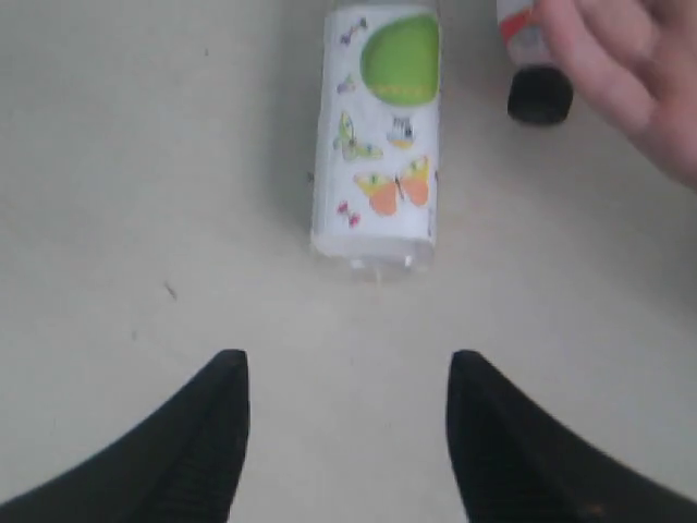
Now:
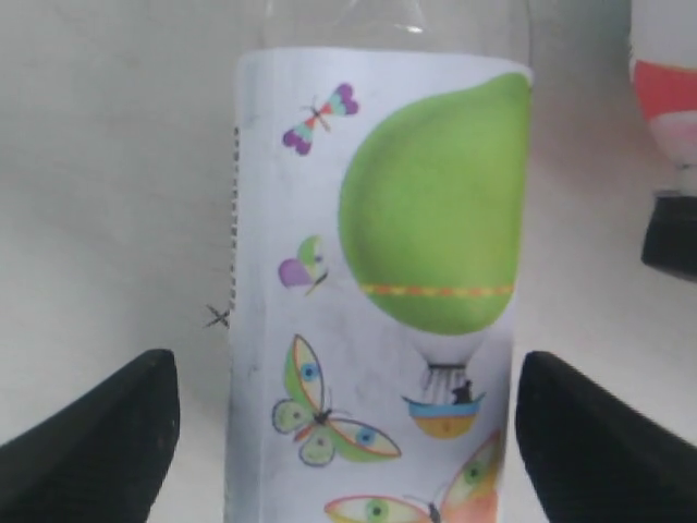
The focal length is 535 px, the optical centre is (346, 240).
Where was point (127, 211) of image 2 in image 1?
[268, 121]
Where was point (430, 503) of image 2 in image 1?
[395, 177]
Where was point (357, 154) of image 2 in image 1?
[367, 41]
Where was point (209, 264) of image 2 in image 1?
[306, 145]
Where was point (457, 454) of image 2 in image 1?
[406, 157]
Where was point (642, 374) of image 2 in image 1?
[539, 198]
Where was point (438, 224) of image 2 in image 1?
[398, 65]
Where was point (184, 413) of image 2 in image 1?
[289, 221]
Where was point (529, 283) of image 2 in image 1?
[473, 150]
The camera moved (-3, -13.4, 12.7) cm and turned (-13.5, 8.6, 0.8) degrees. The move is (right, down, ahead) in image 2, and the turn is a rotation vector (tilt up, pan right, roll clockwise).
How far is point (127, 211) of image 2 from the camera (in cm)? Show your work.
Match in image 1: (268, 121)
Lens distortion: small
Corrected for the turn = (268, 121) rotated by (13.5, -8.6, -0.8) degrees = (169, -27)
Disparity in y = -27 - 211 = -238 px
Pixels from centre = -27 - 240 = -267 px
Depth = (focal length * move down - pixels from centre * move ahead) / disparity = (535 * (-13.4) - (-267) * 12.7) / (-238) = (-7169 - (-3390.9)) / (-238) = -3778.1 / (-238) = 15.9 cm
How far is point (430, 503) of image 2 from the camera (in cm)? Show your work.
Match in image 1: (395, 177)
Lens distortion: small
Corrected for the turn = (395, 177) rotated by (13.5, -8.6, -0.8) degrees = (313, 43)
Disparity in y = 43 - 503 = -460 px
Pixels from centre = 43 - 240 = -197 px
Depth = (focal length * move down - pixels from centre * move ahead) / disparity = (535 * (-13.4) - (-197) * 12.7) / (-460) = (-7169 - (-2501.9)) / (-460) = -4667.1 / (-460) = 10.1 cm
